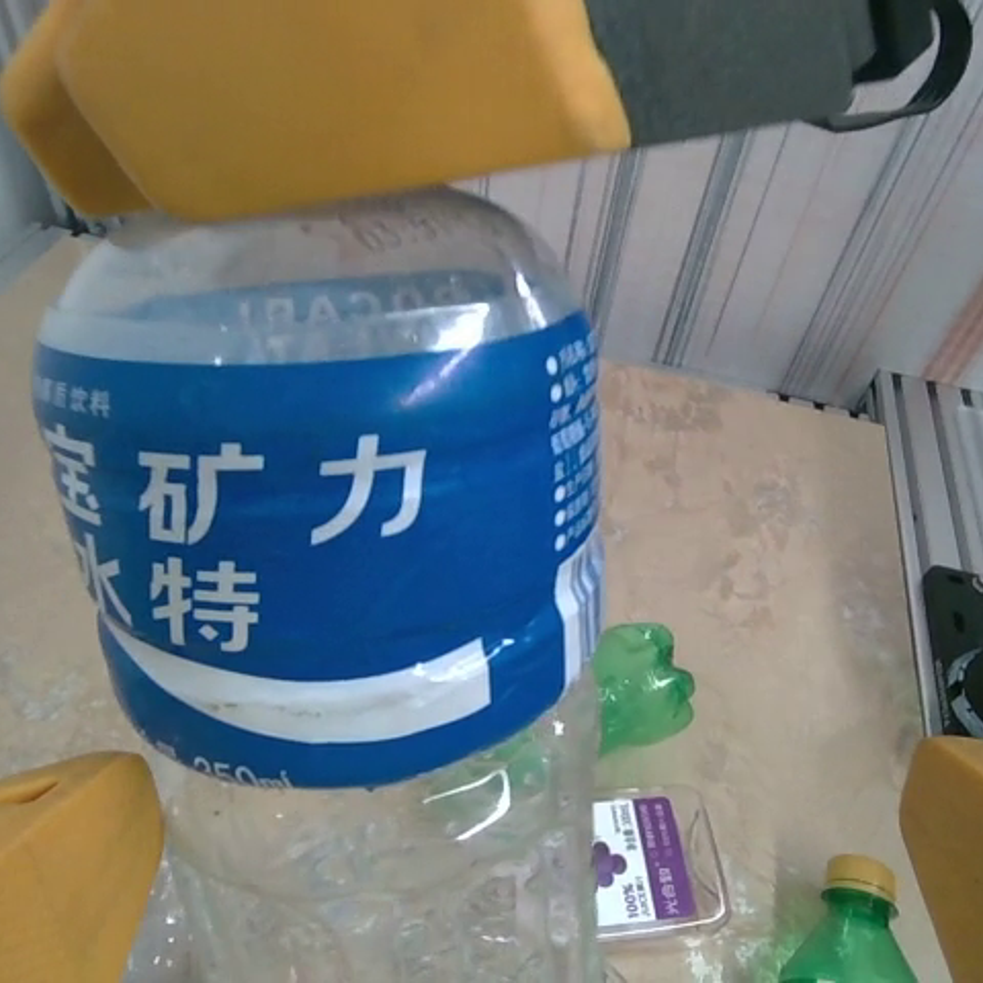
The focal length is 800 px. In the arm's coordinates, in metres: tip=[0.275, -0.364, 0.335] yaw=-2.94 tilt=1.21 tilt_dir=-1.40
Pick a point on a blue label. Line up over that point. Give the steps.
Blue label: at (340, 558)
Spot straight below the gripper: (522, 777)
Offset right in the image ~ -0.019 m
Offset up in the image ~ 0.005 m
Image right, in the arm's axes = (cos(yaw), sin(yaw)) = (cos(-2.94), sin(-2.94)) = (-0.980, -0.200)
Image up, in the arm's axes = (-sin(yaw), cos(yaw)) = (0.200, -0.980)
Move = offset right * image right + offset up * image up = -0.019 * (-0.980, -0.200) + 0.005 * (0.200, -0.980) = (0.020, -0.001) m
Target = tip + move = (0.275, -0.364) + (0.020, -0.001) = (0.295, -0.365) m
Length of the move = sqrt(0.020**2 + (-0.001)**2) = 0.02002 m
Already lined up (within 0.02 m)? 0.02002 >= 0.02, so no
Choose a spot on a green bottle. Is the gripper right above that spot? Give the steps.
Green bottle: at (848, 947)
Spot straight below the gripper: (522, 777)
Offset right in the image ~ 0.167 m
Offset up in the image ~ 0.050 m, ignoring height (the point only appears below the landing spot because of the viewpoint)
Image right, in the arm's axes = (cos(yaw), sin(yaw)) = (cos(-2.94), sin(-2.94)) = (-0.980, -0.200)
Image up, in the arm's axes = (-sin(yaw), cos(yaw)) = (0.200, -0.980)
Move = offset right * image right + offset up * image up = 0.167 * (-0.980, -0.200) + 0.050 * (0.200, -0.980) = (-0.154, -0.082) m
Target = tip + move = (0.275, -0.364) + (-0.154, -0.082) = (0.121, -0.446) m
Length of the move = sqrt((-0.154)**2 + (-0.082)**2) = 0.174 m
Lined up (within 0.02 m)? 0.174 >= 0.02, so no
